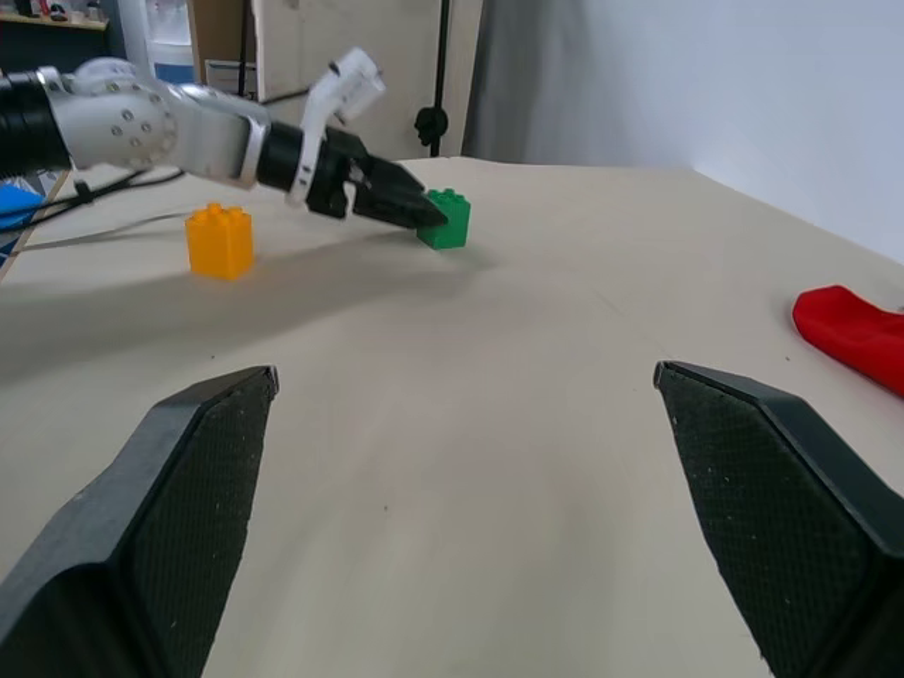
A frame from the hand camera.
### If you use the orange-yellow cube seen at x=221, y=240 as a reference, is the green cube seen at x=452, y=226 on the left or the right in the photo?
Right

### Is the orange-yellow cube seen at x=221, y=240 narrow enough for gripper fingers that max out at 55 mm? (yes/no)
Yes

